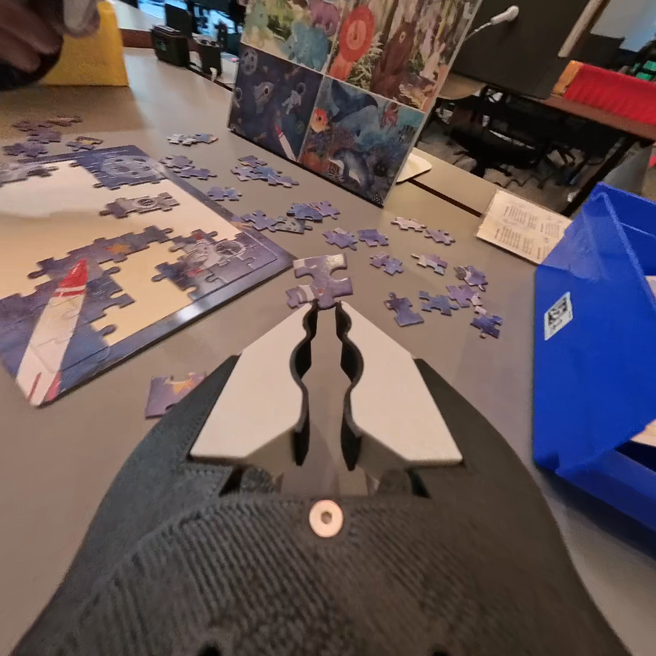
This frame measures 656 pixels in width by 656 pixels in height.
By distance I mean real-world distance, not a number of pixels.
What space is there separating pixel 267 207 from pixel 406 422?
32.0 cm

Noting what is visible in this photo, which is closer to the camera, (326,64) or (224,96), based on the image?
(326,64)

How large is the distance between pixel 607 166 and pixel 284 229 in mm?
1879

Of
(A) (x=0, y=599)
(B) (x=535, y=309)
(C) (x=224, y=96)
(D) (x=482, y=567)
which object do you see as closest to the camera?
(D) (x=482, y=567)

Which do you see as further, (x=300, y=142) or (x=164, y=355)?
(x=300, y=142)

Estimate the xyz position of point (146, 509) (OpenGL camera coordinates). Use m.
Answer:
(-0.036, -0.036, -0.054)

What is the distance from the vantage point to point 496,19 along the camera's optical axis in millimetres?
289

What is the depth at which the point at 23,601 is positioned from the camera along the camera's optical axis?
10.9 cm

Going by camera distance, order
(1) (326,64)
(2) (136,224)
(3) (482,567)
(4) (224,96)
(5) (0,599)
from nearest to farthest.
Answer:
1. (3) (482,567)
2. (5) (0,599)
3. (2) (136,224)
4. (1) (326,64)
5. (4) (224,96)

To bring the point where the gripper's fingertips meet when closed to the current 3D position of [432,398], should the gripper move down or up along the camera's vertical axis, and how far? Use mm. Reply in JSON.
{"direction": "down", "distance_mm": 35}

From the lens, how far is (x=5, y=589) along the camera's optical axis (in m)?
0.11

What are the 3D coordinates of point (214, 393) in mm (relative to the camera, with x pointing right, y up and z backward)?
(-33, -19, -80)

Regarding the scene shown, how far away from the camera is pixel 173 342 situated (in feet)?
0.64

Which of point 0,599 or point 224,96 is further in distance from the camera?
point 224,96

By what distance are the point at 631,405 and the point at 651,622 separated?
118mm

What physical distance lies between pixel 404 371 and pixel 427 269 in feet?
0.82

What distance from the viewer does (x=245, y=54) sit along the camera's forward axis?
40.3 cm

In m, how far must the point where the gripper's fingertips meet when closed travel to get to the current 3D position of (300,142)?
0.36

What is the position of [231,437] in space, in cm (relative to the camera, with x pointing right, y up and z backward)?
(-2.4, -2.7, -6.8)

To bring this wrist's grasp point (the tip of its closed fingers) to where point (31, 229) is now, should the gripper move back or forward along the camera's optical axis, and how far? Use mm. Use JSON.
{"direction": "forward", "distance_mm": 84}

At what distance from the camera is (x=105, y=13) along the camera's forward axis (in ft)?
1.39

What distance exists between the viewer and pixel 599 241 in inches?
8.97

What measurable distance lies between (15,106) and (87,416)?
49.7 centimetres

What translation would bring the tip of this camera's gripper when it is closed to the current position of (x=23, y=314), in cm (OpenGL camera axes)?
(-20.6, -0.6, -3.3)

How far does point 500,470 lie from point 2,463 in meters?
0.21

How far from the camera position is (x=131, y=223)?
10.40 inches

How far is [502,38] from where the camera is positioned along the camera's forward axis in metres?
0.30
